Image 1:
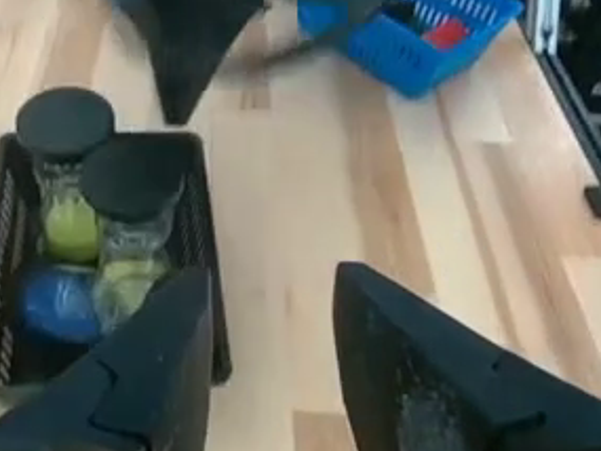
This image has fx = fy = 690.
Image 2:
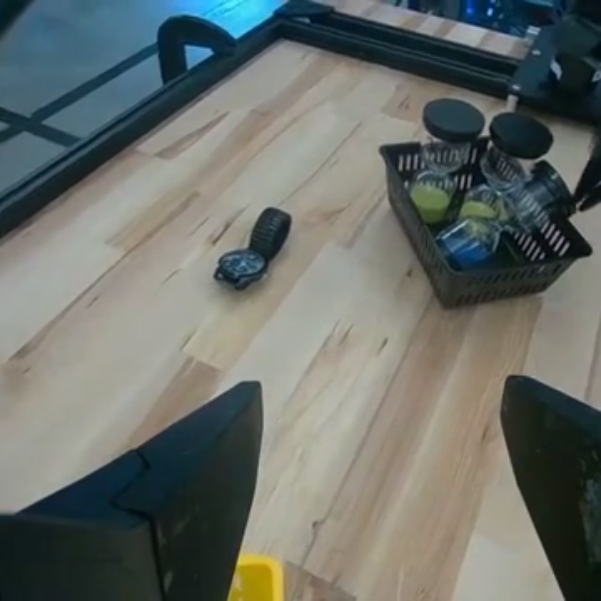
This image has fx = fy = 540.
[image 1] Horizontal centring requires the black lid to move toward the right.
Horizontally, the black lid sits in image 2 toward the right.
